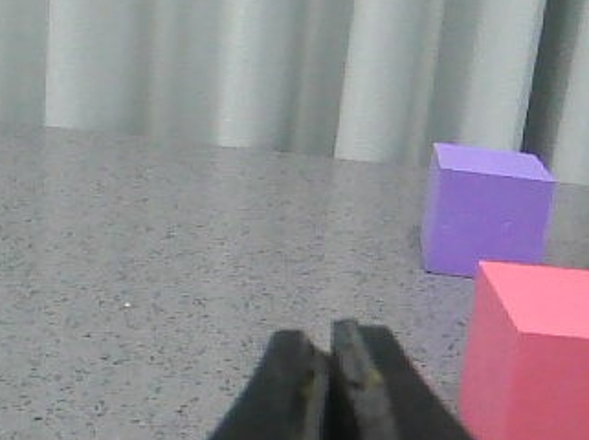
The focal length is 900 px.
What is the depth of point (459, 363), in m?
0.387
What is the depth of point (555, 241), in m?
0.569
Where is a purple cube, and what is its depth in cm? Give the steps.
Location: (490, 197)
Opposite edges: (427, 205), (549, 221)
Apparent size = sqrt((549 - 427)^2 + (221 - 205)^2) = 123 px
Actual size: about 6.5 cm
Depth = focal length * actual size / apparent size = 900 * 6.5 / 123 = 47.6 cm
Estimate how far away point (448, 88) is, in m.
0.737
